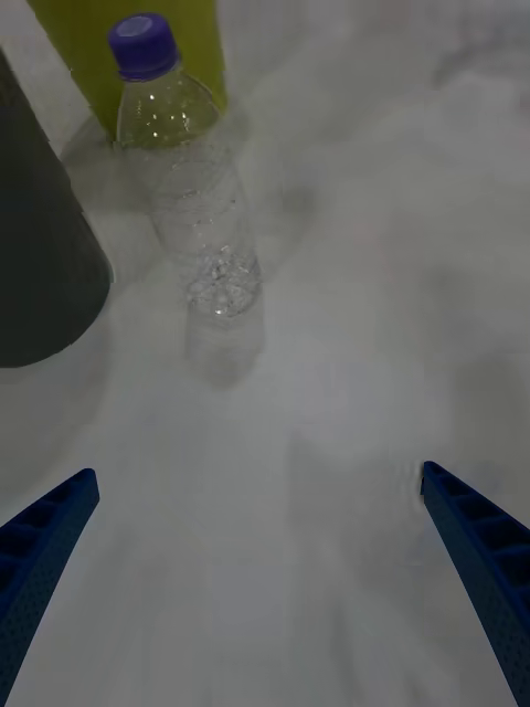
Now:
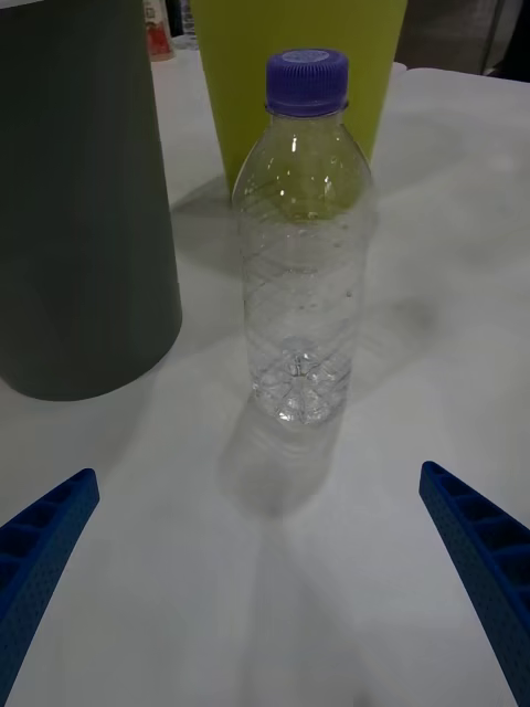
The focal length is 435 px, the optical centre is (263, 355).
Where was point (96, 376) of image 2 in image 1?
[59, 331]
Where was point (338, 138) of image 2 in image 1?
[181, 83]
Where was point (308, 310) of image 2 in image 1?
[207, 222]
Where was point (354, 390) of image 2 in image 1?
[268, 274]
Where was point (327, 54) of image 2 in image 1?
[150, 20]
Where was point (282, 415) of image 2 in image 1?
[217, 311]
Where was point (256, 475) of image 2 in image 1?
[214, 360]
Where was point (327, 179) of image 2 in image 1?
[184, 115]
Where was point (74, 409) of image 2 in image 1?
[51, 364]
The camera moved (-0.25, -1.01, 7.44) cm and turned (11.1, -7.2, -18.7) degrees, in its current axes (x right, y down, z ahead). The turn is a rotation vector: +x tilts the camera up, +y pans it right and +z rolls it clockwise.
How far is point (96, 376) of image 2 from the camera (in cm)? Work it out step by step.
Same point in image 1: (59, 331)
Lens distortion: small
Corrected for the turn = (59, 331) rotated by (-11.1, 7.2, 18.7) degrees = (126, 361)
Shift in x = 126 - 96 = 30 px
Pixels from centre = 126 - 263 = -137 px
Depth = (focal length * move right - pixels from centre * move ahead) / shift = (435 * (-0.25) - (-137) * 7.44) / 30 = (-108.75 - (-1019.28)) / 30 = 910.53 / 30 = 30.4 cm
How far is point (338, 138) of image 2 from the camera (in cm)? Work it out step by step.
Same point in image 1: (181, 83)
Lens distortion: small
Corrected for the turn = (181, 83) rotated by (-11.1, 7.2, 18.7) degrees = (310, 186)
Shift in y = 186 - 138 = 48 px
Pixels from centre = 186 - 355 = -169 px
Depth = (focal length * move down - pixels from centre * move ahead) / shift = (435 * (-1.01) - (-169) * 7.44) / 48 = (-439.35 - (-1257.36)) / 48 = 818.01 / 48 = 17.0 cm
